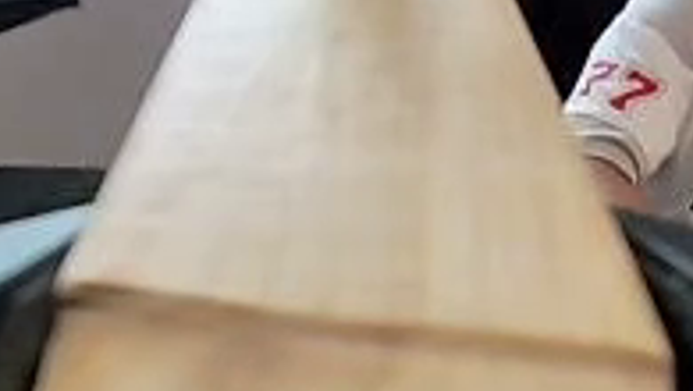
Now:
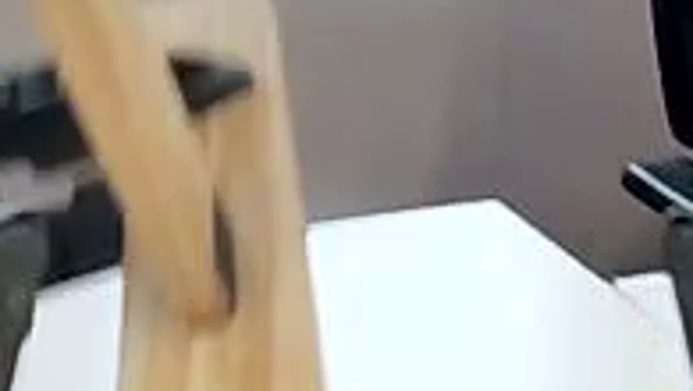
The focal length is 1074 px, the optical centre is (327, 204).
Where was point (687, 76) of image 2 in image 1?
hidden
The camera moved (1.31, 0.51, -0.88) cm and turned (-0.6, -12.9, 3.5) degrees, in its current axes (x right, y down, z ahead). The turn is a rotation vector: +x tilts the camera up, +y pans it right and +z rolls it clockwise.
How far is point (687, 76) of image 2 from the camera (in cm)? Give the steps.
Match in image 1: hidden, so can't triangulate
Depth by eye ≈ 142.0 cm
